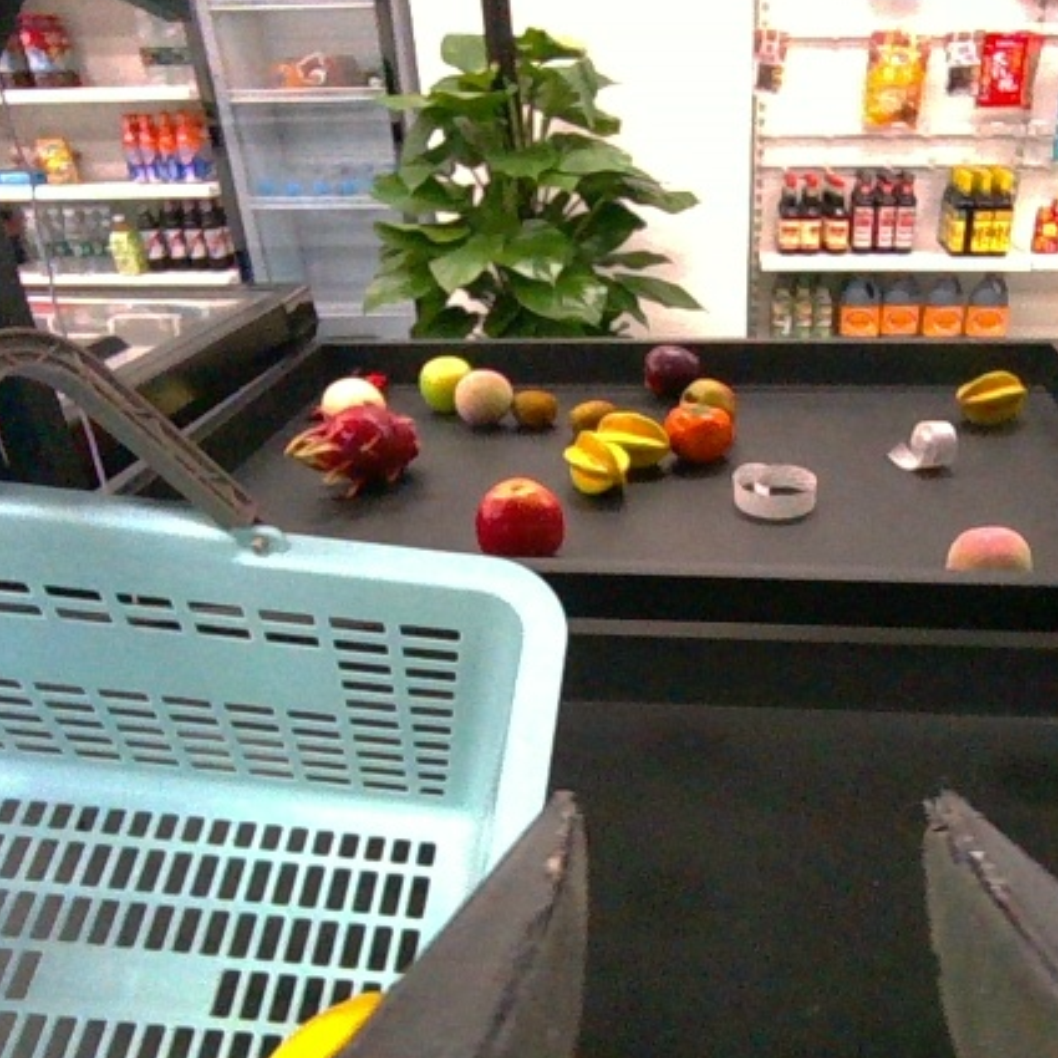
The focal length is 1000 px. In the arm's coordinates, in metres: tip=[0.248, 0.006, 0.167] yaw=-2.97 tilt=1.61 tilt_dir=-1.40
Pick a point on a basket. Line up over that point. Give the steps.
Basket: at (232, 633)
Going straight down, the gripper lands: below the image
Gap right in the image ≈ -0.193 m
Gap up in the image ≈ 0.286 m
Image right, in the arm's axes = (cos(yaw), sin(yaw)) = (cos(-2.97), sin(-2.97)) = (-0.985, -0.171)
Image up, in the arm's axes = (-sin(yaw), cos(yaw)) = (0.171, -0.985)
Move = gap right × image right + gap up × image up = -0.193 × (-0.985, -0.171) + 0.286 × (0.171, -0.985) = (0.239, -0.249) m
Goal = tip + move = (0.248, 0.006) + (0.239, -0.249) = (0.487, -0.243) m
Length of the move = √(0.239² + (-0.249)²) = 0.345 m
Already lined up (within 0.02 m)? 0.345 ≥ 0.02, so no
